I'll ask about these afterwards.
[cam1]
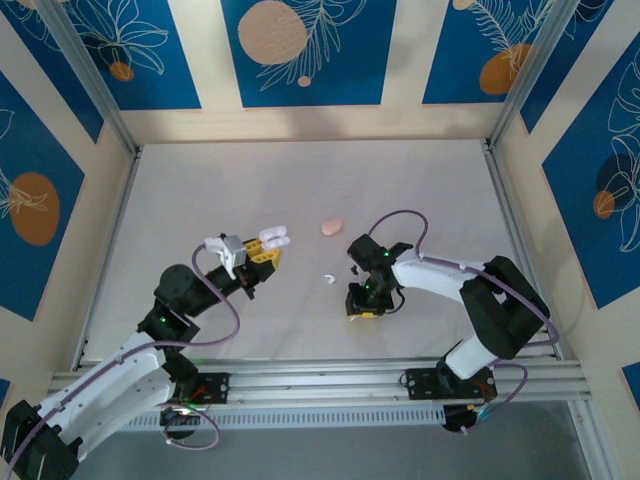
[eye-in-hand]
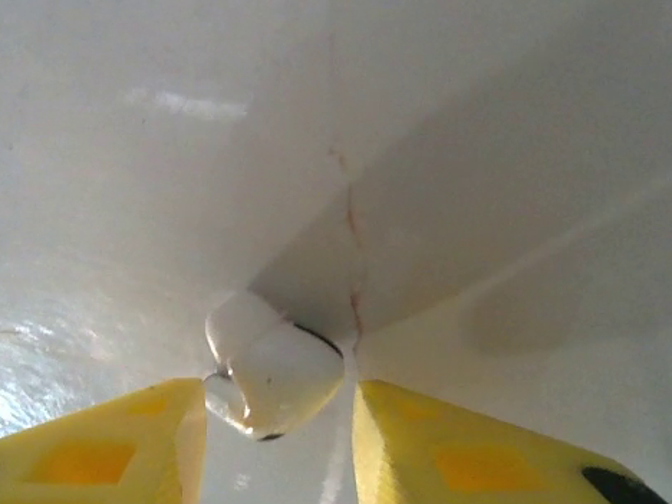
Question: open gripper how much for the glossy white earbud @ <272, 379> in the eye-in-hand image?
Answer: 0.9 inches.

